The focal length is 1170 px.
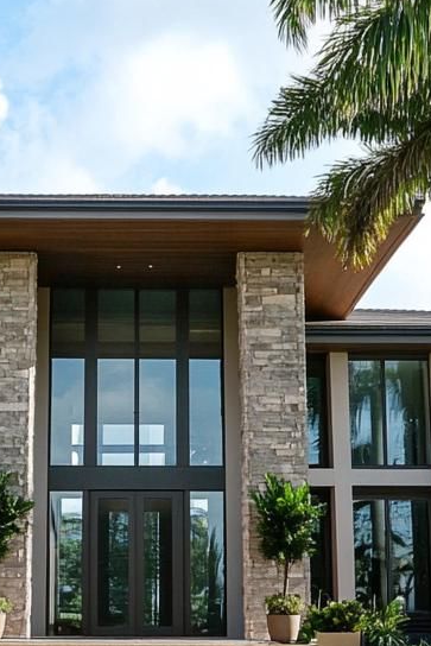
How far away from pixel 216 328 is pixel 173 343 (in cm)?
89

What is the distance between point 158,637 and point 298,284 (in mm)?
6863

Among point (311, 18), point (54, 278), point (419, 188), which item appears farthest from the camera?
point (54, 278)

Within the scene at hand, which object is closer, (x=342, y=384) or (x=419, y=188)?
(x=419, y=188)

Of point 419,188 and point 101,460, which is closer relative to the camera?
point 419,188

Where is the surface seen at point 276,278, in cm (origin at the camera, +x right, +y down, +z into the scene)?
(107, -78, 2119)

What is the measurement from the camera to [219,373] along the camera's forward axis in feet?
74.0

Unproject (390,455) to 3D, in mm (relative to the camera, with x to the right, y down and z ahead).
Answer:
(3508, 2692, 23795)

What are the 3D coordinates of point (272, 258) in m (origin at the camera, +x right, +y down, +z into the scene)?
(1.00, -1.14, 21.18)

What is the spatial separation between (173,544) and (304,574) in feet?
8.88

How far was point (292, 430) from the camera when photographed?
67.6 ft

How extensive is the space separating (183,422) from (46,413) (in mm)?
2606

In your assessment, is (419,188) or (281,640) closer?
(419,188)

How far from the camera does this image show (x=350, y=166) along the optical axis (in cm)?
1642

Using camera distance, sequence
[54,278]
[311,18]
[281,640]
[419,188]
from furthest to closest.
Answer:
[54,278], [281,640], [419,188], [311,18]

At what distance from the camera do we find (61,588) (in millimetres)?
20977

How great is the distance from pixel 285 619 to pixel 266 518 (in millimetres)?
1738

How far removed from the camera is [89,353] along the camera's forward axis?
22.4 meters

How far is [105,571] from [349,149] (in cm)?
924

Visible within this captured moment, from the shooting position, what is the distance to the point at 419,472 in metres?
23.5

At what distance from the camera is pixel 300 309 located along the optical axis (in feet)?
69.4

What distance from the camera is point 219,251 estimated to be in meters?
21.0

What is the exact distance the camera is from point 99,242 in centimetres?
2021
